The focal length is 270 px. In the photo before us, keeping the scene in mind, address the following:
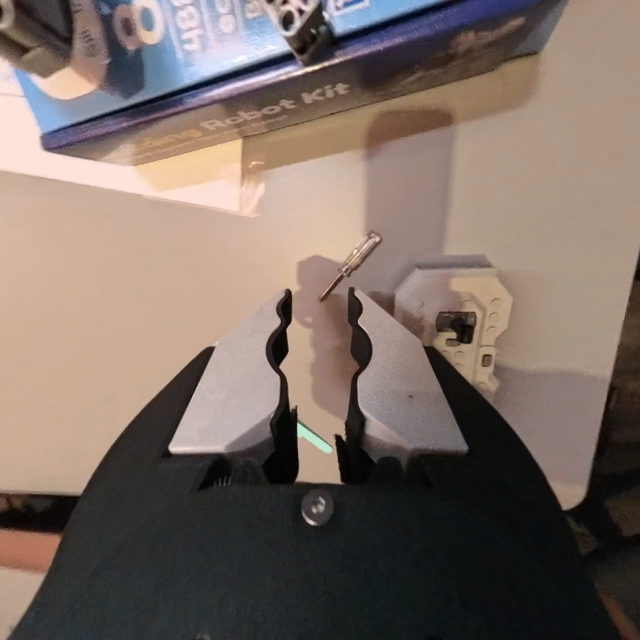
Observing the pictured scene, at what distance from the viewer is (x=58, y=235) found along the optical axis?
0.209m

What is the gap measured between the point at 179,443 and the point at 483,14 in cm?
16.2

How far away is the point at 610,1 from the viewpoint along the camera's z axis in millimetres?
122

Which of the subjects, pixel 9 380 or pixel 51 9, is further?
pixel 9 380

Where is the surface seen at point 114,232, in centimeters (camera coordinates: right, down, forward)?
(-15.4, -6.5, 20.1)

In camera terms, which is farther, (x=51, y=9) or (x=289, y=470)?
(x=289, y=470)

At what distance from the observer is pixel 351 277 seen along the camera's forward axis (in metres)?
0.186

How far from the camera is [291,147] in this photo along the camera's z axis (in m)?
0.164

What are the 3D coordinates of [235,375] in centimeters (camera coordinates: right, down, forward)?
(-2.6, 1.7, 8.2)

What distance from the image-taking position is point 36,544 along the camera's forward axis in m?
0.279

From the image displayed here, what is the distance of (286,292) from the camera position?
132 millimetres

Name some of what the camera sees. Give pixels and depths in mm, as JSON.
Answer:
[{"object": "desk", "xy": [104, 311], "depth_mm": 228}]

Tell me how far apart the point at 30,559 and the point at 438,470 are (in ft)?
1.404

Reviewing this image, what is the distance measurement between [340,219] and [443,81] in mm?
83

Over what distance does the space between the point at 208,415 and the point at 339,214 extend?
0.145 meters

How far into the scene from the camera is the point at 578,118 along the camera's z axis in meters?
0.138

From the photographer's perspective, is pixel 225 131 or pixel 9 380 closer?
pixel 225 131

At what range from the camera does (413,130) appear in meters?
0.151
